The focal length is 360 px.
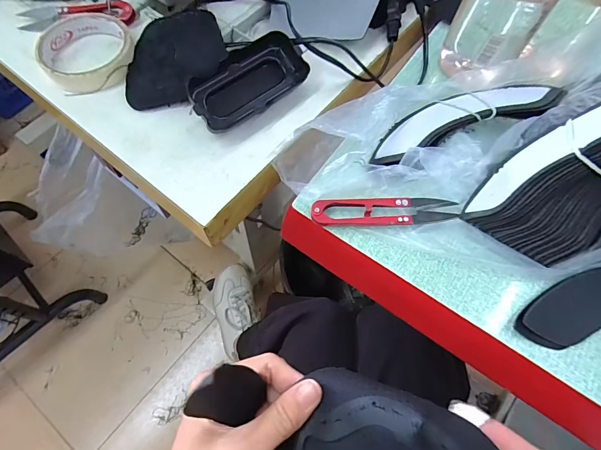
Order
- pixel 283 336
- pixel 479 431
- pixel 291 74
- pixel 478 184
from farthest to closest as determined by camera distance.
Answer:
pixel 283 336 → pixel 291 74 → pixel 478 184 → pixel 479 431

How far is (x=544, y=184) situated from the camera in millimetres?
261

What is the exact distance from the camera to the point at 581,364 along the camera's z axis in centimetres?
26.4

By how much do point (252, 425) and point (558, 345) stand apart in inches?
8.73

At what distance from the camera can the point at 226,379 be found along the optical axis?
0.751ft

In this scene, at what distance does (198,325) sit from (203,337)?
53mm

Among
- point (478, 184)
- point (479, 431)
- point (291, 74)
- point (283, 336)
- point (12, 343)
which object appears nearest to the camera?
point (479, 431)

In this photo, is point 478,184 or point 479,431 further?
point 478,184

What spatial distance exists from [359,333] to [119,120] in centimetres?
36.6

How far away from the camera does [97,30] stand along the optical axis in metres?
0.370

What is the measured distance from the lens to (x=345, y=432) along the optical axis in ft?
0.708

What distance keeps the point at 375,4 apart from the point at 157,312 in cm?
93.8

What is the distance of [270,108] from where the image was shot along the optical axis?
33.4 centimetres

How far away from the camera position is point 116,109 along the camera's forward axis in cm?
32.7

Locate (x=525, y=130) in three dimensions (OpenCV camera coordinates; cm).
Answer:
(18.0, -7.6, 29.9)

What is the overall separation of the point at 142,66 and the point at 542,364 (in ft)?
1.363

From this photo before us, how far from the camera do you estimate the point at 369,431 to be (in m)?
0.208

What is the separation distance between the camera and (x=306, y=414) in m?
0.229

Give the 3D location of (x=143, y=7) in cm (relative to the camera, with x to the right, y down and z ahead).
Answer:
(-17.0, -23.5, 38.6)

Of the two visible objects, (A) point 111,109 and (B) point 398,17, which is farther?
(B) point 398,17

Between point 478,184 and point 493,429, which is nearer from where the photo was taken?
point 493,429

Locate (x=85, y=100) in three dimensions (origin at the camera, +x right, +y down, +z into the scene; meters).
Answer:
(-0.199, -0.115, 0.328)

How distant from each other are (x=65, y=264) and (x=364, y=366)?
3.318 feet
